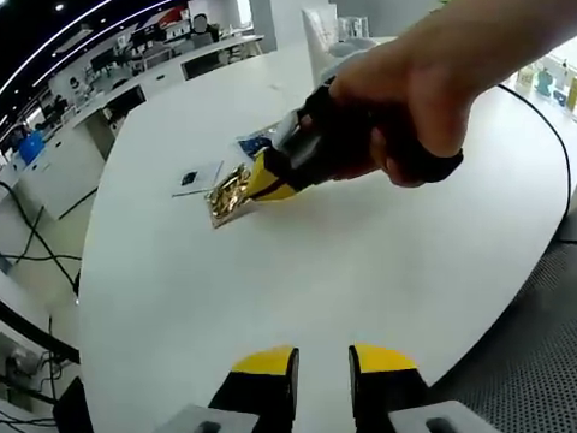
**Pick the farther one: the big white table at (322, 276) or the gold packet at (228, 194).**
gold packet

**Pick the farther one: the spot at pixel (440, 354) or the spot at pixel (249, 159).**
spot at pixel (249, 159)

**Pick the farther one: the spot at pixel (158, 365) or the spot at pixel (192, 196).**
spot at pixel (192, 196)

